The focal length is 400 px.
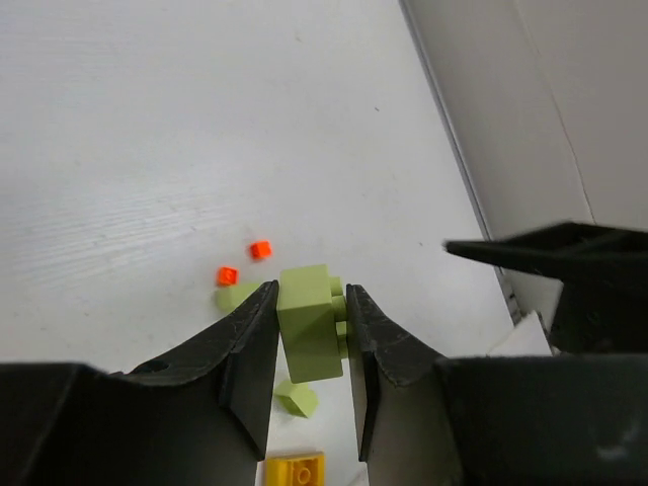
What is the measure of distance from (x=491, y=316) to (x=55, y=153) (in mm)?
627

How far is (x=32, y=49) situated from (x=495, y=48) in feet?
2.12

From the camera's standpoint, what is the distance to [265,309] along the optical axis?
0.12 m

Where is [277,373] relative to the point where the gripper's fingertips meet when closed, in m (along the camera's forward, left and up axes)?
(0.244, 0.043, -0.107)

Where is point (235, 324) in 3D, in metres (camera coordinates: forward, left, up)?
(0.101, 0.023, -0.019)

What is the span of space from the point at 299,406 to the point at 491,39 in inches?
25.66

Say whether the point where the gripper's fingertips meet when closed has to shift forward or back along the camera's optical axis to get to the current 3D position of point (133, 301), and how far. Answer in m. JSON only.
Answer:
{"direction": "forward", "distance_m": 0.178}

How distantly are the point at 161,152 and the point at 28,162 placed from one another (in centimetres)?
10.3

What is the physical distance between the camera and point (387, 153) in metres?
0.57

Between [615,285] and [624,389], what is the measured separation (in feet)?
0.43

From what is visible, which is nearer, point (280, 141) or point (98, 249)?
point (98, 249)

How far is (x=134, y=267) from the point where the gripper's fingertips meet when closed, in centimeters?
24.2

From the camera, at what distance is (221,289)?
36.4 cm

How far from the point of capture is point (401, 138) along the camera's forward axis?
1.975ft

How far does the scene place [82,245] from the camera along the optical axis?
0.31 meters

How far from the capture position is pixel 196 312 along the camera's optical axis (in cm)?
35.8

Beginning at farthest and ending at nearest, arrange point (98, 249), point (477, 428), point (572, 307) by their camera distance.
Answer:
1. point (98, 249)
2. point (572, 307)
3. point (477, 428)

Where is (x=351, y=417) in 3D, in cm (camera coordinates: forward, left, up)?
(44.0, -2.8, -18.8)

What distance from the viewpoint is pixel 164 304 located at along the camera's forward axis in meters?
0.34

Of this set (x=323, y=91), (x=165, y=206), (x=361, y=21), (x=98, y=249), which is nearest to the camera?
(x=98, y=249)

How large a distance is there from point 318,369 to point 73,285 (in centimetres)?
25.2

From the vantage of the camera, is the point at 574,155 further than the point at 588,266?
Yes

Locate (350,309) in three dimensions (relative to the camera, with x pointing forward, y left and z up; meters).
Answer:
(0.116, -0.007, -0.018)

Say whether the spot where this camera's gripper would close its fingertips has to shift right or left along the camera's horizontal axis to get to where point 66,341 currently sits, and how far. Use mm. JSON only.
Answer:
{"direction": "left", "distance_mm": 189}

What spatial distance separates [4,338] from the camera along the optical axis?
0.27 metres

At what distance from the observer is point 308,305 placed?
0.432ft
